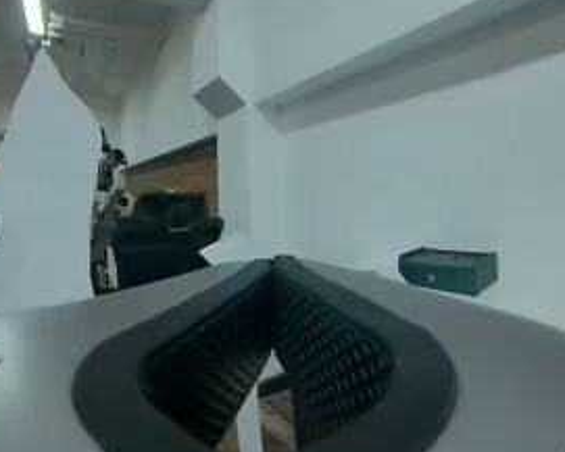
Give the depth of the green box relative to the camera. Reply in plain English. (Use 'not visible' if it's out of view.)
From the lens, the green box is about 0.80 m away.
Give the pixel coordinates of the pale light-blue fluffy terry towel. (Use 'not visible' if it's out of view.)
not visible
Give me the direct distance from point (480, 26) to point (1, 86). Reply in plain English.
In the real scene, point (480, 26) and point (1, 86) are separated by 7.42 m, point to point.
